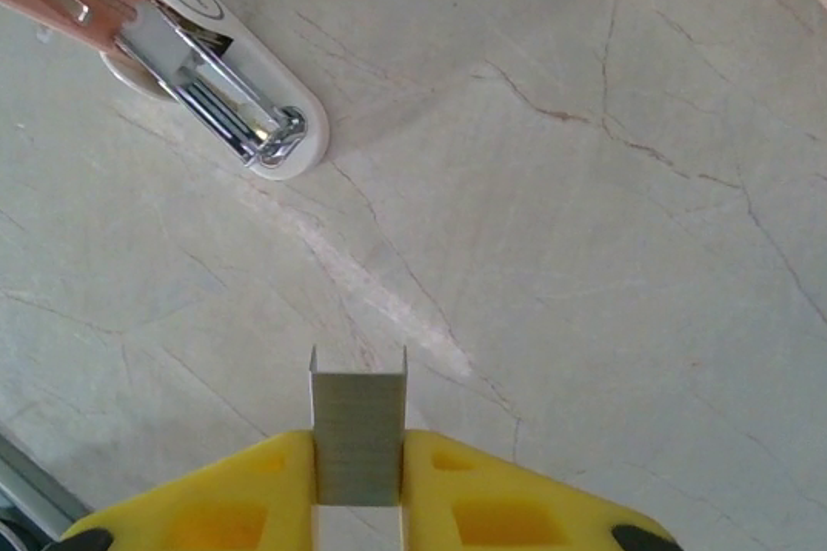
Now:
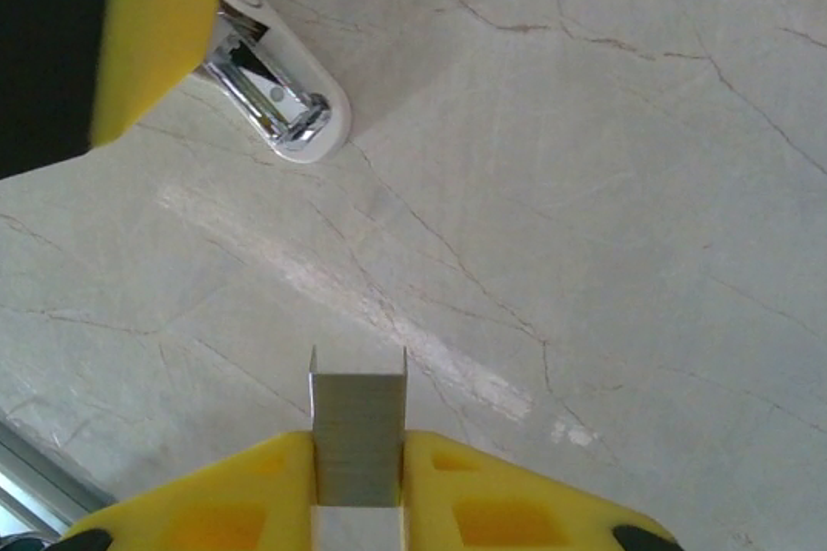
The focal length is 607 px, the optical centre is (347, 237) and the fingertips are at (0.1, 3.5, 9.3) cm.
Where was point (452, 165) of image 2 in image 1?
[460, 235]
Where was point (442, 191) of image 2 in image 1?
[446, 259]
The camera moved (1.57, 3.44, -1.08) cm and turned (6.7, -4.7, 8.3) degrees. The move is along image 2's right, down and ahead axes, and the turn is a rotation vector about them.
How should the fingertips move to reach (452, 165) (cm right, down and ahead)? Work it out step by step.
In image 1: (460, 235)
Lens distortion: small
Corrected for the turn = (460, 235) rotated by (-6.7, 4.7, -8.3) degrees = (517, 286)
Shift in y = 286 − 165 = 121 px
Pixels from centre = 286 − 237 = 49 px
Depth = (focal length × move down − pixels from centre × move ahead) ÷ shift = (607 × 3.44 − 49 × (-1.08)) ÷ 121 = (2088.08 − (-52.92)) ÷ 121 = 2141 ÷ 121 = 17.7 cm
Right of the camera = (x − centre x) × depth ÷ focal length = (452 − 347) × 17.7 ÷ 607 = 3.1 cm
Down from the camera = (y − centre y) × depth ÷ focal length = (165 − 237) × 17.7 ÷ 607 = -2.1 cm
Offset = (right, down, depth) − fingertips = (3.1, -2.1, 17.7) − (0.1, 3.5, 9.3) = (3.0, -5.6, 8.4) cm
Between the fingers? no
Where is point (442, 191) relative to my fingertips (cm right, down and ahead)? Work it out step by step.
In image 1: (446, 259)
Lens distortion: small
Corrected for the turn = (446, 259) rotated by (-6.7, 4.7, -8.3) degrees = (506, 313)
Shift in y = 313 − 191 = 122 px
Pixels from centre = 313 − 237 = 76 px
Depth = (focal length × move down − pixels from centre × move ahead) ÷ shift = (607 × 3.44 − 76 × (-1.08)) ÷ 122 = (2088.08 − (-82.08)) ÷ 122 = 2170.16 ÷ 122 = 17.8 cm
Right of the camera = (x − centre x) × depth ÷ focal length = (442 − 347) × 17.8 ÷ 607 = 2.8 cm
Down from the camera = (y − centre y) × depth ÷ focal length = (191 − 237) × 17.8 ÷ 607 = -1.3 cm
Offset = (right, down, depth) − fingertips = (2.8, -1.3, 17.8) − (0.1, 3.5, 9.3) = (2.7, -4.8, 8.5) cm
Between the fingers? no
